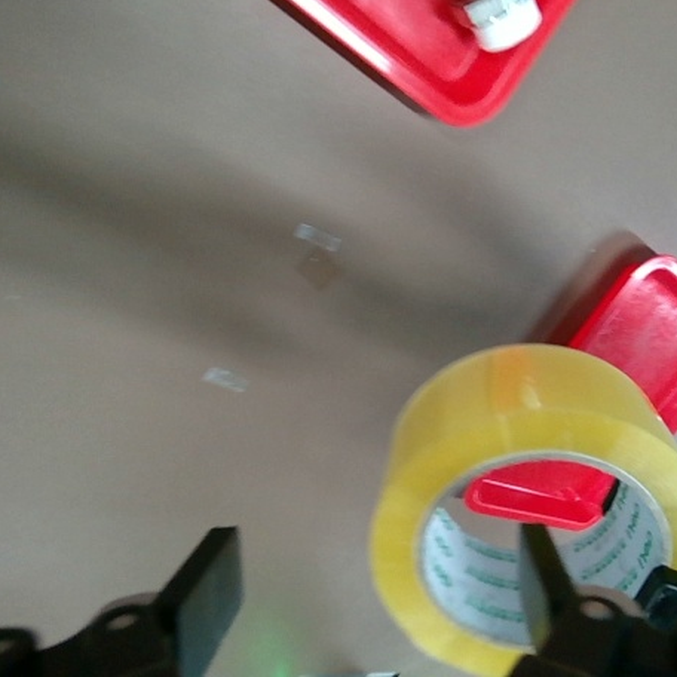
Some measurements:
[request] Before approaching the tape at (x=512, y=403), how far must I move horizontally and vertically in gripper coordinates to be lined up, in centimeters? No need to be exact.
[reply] Right: 5 centimeters, up: 3 centimeters
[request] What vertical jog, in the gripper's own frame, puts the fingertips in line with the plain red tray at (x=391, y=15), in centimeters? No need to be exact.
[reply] Up: 24 centimeters
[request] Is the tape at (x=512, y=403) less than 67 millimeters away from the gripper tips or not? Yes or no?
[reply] No
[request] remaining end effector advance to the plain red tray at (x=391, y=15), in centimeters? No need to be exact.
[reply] 22 centimeters
